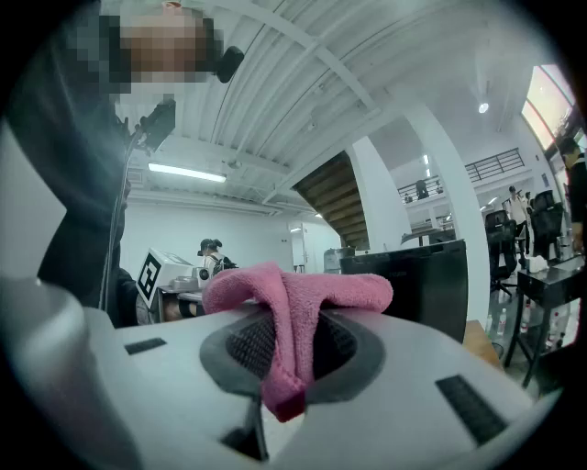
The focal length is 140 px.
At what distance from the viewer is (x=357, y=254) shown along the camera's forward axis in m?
2.29

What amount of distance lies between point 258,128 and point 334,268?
9.085ft

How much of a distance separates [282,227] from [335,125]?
306.0 cm

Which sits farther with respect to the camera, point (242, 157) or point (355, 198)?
point (355, 198)

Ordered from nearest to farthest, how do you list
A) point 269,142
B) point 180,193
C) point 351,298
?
1. point 351,298
2. point 269,142
3. point 180,193

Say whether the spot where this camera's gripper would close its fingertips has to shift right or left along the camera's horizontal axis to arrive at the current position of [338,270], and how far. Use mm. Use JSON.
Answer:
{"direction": "right", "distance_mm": 941}

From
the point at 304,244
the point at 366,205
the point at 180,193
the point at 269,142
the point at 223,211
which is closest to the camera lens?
the point at 366,205

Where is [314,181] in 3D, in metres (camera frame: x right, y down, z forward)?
(0.429, -1.018, 2.643)

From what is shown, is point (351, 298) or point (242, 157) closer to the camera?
point (351, 298)

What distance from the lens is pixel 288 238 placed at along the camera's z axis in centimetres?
423.3

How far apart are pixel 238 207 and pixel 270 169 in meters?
1.33

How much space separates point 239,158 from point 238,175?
0.66m

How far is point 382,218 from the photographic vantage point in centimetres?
169.4

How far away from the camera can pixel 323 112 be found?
4.606 ft

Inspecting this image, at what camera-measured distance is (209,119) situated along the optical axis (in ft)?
4.22

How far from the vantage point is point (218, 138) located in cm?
160.3

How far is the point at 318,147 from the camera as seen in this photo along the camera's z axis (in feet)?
6.01

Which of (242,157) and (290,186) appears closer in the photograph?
(242,157)

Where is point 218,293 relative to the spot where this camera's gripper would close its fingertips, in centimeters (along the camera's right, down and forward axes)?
(-4.8, -0.8, -1.6)

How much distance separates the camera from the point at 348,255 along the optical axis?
8.975 feet

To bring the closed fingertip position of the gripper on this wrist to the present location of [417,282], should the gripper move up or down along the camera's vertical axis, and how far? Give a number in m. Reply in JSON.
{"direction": "down", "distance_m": 0.094}

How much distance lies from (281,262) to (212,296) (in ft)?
12.79

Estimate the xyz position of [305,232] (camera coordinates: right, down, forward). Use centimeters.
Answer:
(41.1, 1.0, 425.1)

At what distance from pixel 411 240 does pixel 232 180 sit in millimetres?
3108

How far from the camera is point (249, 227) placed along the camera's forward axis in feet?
11.54

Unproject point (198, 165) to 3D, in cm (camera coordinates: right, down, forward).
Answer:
(-164.6, -116.9, 201.4)

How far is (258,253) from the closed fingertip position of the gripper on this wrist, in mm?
3563
